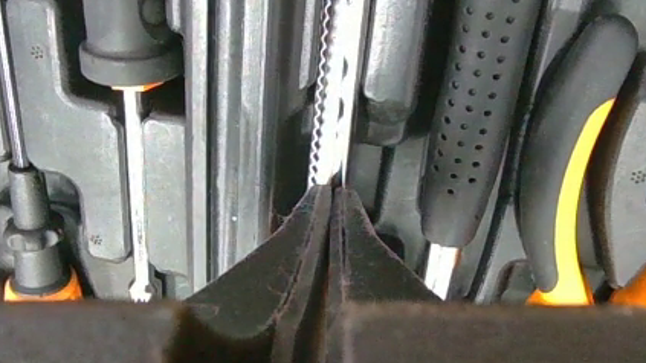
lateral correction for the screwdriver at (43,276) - left
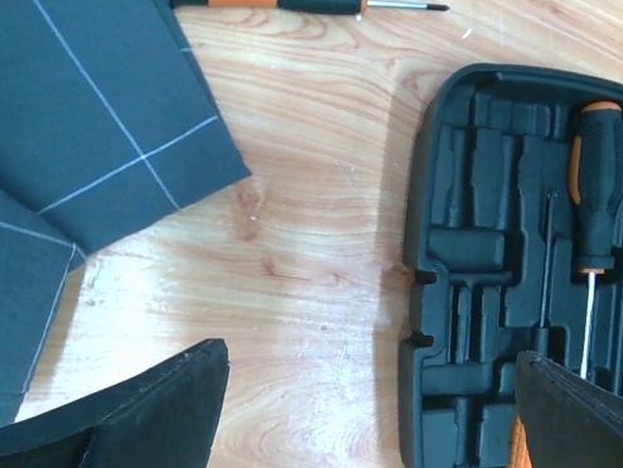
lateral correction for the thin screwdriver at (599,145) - right
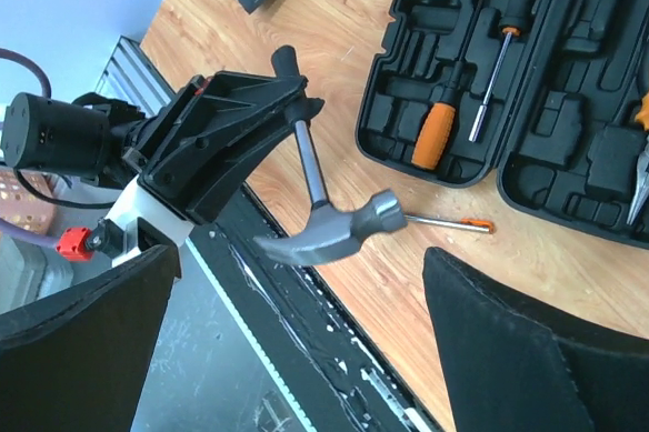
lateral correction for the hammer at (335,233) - right
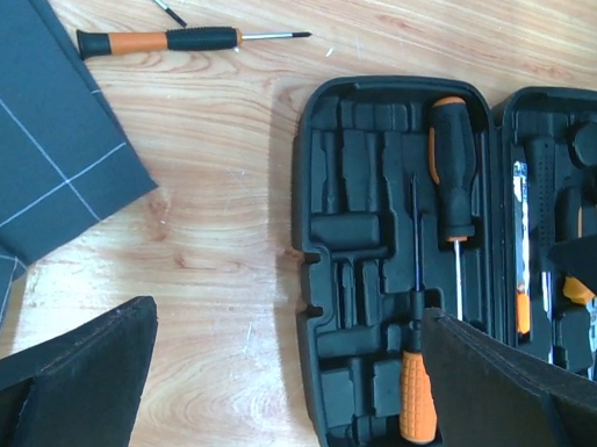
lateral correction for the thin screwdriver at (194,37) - left
